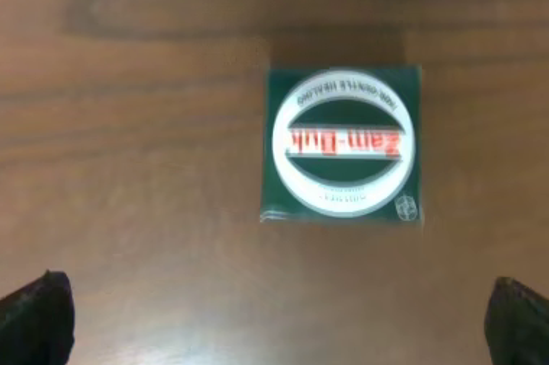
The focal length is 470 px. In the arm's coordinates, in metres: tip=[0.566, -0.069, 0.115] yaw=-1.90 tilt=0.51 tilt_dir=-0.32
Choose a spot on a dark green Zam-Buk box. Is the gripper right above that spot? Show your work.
Dark green Zam-Buk box: at (343, 152)
Going straight down, the gripper lands at: (280, 240)
Gap right in the picture: about 0.025 m
Gap up in the picture: about 0.038 m
Picture right, in the arm's axes = (cos(yaw), sin(yaw)) = (cos(-1.90), sin(-1.90)) = (-0.323, -0.946)
Picture up, in the arm's axes = (-sin(yaw), cos(yaw)) = (0.946, -0.323)
Move = gap right * picture right + gap up * picture up = 0.025 * (-0.323, -0.946) + 0.038 * (0.946, -0.323) = (0.028, -0.036) m
Goal = tip + move = (0.566, -0.069) + (0.028, -0.036) = (0.594, -0.105) m
Length of the move = sqrt(0.028^2 + (-0.036)^2) = 0.046 m
Lined up (within 0.02 m)? 0.046 >= 0.02, so no
